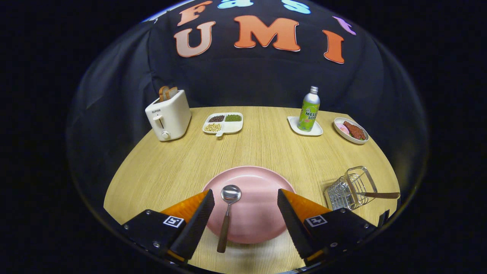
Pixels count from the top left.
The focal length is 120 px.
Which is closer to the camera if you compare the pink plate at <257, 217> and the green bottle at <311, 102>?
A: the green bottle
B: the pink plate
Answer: B
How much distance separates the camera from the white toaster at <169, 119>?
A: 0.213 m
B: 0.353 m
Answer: B
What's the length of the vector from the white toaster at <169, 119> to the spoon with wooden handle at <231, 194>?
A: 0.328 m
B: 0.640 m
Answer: A
